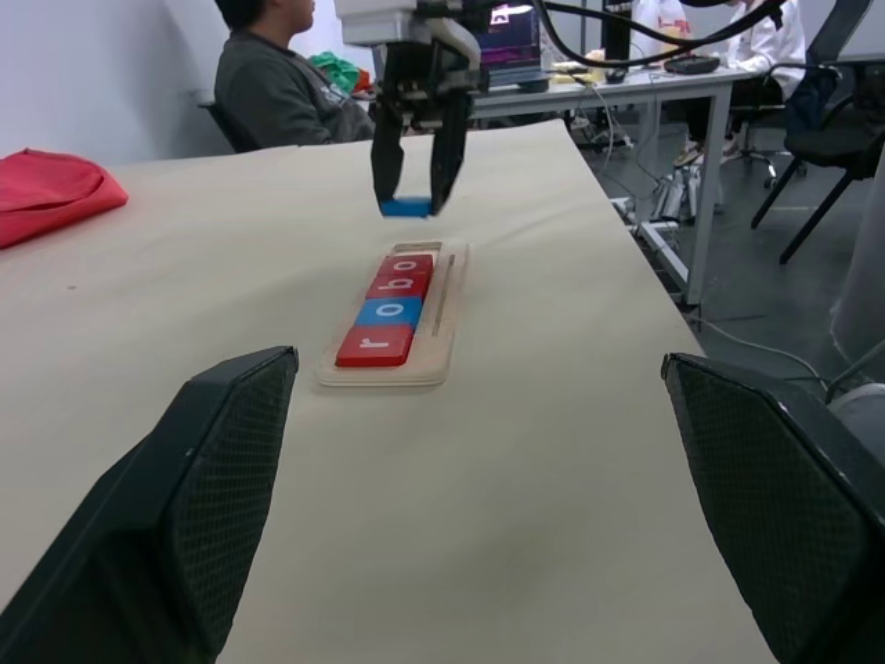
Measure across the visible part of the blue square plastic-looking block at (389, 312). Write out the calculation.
Physical span ≈ 2.9 cm
Opposite edges: (360, 312), (419, 312)
Apparent span = 419 - 360 = 59 px
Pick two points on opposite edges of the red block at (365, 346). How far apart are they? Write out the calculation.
Physical span ≈ 3.0 cm
Opposite edges: (342, 346), (410, 346)
Apparent span = 410 - 342 = 68 px
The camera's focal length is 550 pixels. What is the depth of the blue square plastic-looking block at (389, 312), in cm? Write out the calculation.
Distance from the camera = focal length × physical span / apparent span = 550 × 2.9 / 59 = 27.0 cm
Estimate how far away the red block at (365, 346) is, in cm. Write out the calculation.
Distance from the camera = focal length × physical span / apparent span = 550 × 3.0 / 68 = 24.3 cm
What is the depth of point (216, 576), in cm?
6.6
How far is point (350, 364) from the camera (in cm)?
22.9
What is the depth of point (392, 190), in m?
0.343
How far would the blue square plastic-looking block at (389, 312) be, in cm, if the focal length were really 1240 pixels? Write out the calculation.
Distance from the camera = focal length × physical span / apparent span = 1240 × 2.9 / 59 = 60.9 cm
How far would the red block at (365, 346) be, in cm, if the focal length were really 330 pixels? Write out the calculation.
Distance from the camera = focal length × physical span / apparent span = 330 × 3.0 / 68 = 14.6 cm
